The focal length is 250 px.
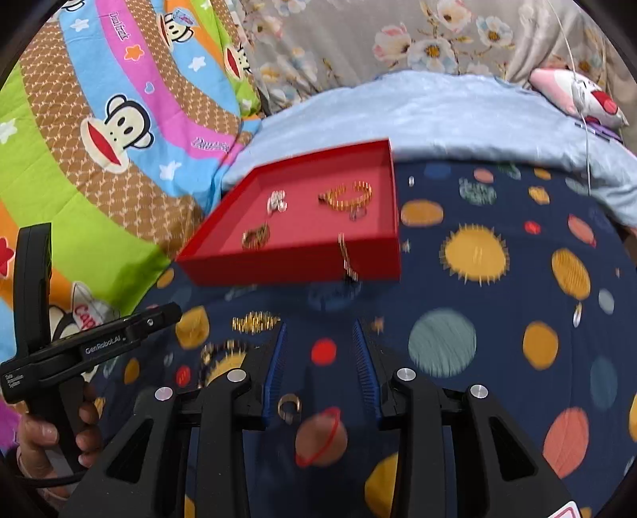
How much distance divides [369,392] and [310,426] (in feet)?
0.297

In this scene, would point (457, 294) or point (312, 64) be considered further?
point (312, 64)

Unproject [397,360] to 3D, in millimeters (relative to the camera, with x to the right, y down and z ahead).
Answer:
(30, 36, 87)

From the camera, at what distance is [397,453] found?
0.111 metres

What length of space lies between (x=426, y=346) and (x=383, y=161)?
29.6 centimetres

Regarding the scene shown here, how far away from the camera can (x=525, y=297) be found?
146 millimetres

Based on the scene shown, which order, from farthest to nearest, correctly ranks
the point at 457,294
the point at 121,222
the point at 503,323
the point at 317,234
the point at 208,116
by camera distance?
the point at 208,116, the point at 121,222, the point at 317,234, the point at 457,294, the point at 503,323

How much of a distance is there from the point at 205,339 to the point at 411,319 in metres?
0.191

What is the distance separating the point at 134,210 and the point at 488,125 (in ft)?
2.299

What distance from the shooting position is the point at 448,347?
0.486 ft

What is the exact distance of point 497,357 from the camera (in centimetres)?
12.8

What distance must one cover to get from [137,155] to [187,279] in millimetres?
358

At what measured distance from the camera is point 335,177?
0.377m

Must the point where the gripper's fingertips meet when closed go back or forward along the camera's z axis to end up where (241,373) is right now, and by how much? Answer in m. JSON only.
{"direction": "back", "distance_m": 0.052}

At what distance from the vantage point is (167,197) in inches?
17.05

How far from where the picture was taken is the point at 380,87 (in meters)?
0.796

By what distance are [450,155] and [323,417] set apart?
375 mm

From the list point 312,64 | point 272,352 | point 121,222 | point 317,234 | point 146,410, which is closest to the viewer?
point 146,410

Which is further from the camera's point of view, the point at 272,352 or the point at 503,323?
the point at 503,323

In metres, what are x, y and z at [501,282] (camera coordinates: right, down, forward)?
(0.151, 0.012, 0.164)

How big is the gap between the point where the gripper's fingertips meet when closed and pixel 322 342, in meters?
0.059

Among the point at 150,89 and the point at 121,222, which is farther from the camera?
the point at 150,89

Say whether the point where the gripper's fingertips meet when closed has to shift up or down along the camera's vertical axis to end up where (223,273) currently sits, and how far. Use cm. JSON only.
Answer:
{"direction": "up", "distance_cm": 3.1}

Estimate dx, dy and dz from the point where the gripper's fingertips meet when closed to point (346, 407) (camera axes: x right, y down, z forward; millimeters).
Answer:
(17, 55, 14)

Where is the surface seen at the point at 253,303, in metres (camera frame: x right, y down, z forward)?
(-0.065, 0.035, 0.233)

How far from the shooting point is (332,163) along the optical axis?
372 millimetres

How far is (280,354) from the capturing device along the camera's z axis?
0.318ft
